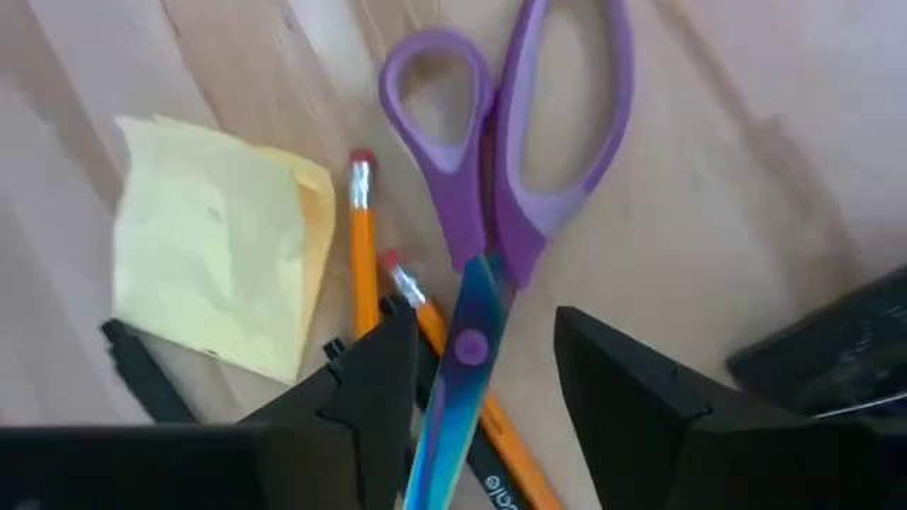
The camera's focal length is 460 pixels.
Query: I need the distance between the fingertips and the purple scissors located at <496, 186>. Use inches. Round it.
Result: 2
